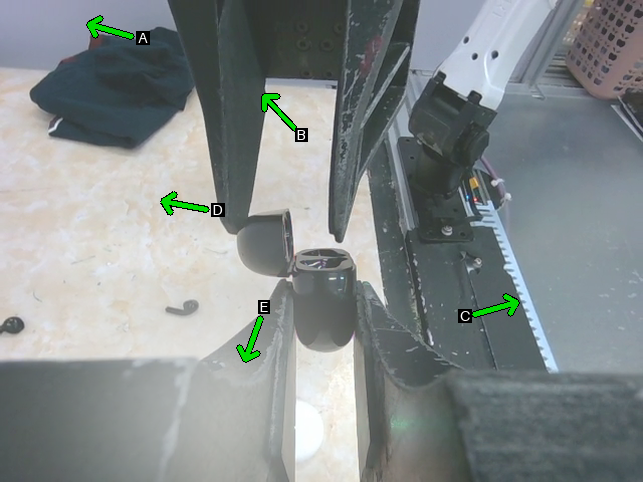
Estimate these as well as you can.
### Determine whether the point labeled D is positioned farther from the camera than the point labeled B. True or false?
true

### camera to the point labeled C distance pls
Its depth is about 0.438 m.

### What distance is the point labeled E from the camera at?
The depth is 0.081 m.

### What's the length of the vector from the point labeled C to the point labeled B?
They're about 0.386 m apart.

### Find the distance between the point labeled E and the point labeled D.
approx 0.453 m

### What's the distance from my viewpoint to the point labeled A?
Roughly 0.642 m.

